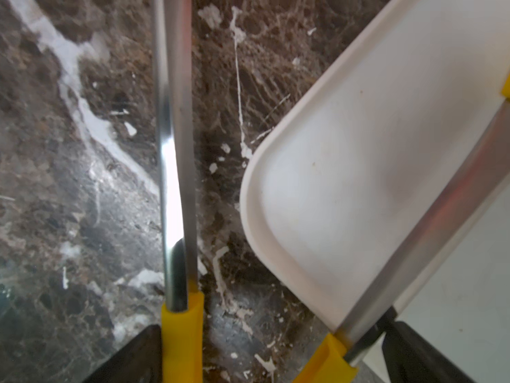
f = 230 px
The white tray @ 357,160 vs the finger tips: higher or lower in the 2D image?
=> The white tray @ 357,160 is higher in the 2D image.
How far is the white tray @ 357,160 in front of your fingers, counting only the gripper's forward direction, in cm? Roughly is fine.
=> About 5 centimetres.
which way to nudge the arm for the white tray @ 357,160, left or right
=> I'd say right.
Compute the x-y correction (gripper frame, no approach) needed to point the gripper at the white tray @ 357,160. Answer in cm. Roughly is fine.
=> You'd move 4 centimetres right and 6 centimetres up.
